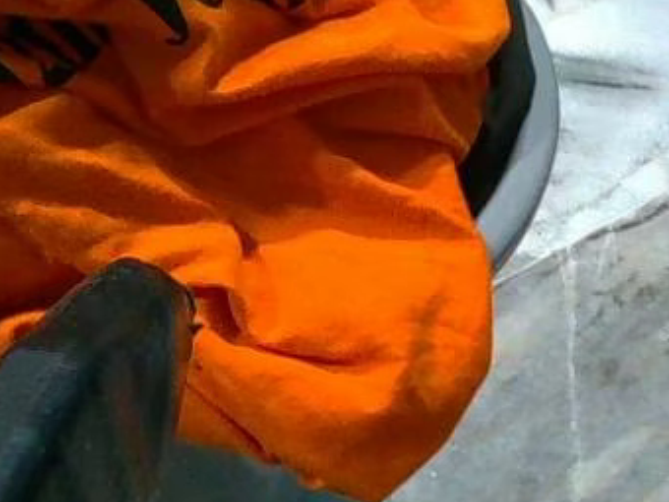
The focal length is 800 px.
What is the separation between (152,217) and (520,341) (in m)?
0.786

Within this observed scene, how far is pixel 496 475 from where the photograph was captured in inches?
31.94

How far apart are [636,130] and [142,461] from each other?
1.211 meters

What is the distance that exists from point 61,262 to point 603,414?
2.649 feet

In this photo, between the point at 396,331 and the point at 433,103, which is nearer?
the point at 396,331

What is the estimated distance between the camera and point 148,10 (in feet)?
0.591

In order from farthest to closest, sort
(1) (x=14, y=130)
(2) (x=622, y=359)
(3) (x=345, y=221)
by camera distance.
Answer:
(2) (x=622, y=359) > (3) (x=345, y=221) > (1) (x=14, y=130)

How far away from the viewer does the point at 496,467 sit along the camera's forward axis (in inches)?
32.18

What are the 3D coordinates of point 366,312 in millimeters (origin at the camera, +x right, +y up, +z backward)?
(8, -15, -196)

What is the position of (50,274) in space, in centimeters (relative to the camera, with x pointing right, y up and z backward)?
(-6.2, -0.5, -17.9)

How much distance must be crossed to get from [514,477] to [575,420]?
0.352 feet

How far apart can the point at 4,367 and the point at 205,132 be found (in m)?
0.129

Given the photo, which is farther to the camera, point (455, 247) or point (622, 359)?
point (622, 359)

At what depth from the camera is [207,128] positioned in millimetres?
196

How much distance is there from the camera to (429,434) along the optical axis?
0.189 metres

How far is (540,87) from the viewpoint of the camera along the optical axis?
0.931 ft

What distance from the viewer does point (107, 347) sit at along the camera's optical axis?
7.5 centimetres

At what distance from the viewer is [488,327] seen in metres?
0.211

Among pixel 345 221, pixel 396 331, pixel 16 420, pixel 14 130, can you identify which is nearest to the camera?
pixel 16 420

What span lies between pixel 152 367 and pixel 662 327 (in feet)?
3.215

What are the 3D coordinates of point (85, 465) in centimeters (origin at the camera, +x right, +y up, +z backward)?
(-2.1, -1.8, -6.8)

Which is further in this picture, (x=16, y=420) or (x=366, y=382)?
(x=366, y=382)

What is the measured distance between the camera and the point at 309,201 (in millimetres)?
215
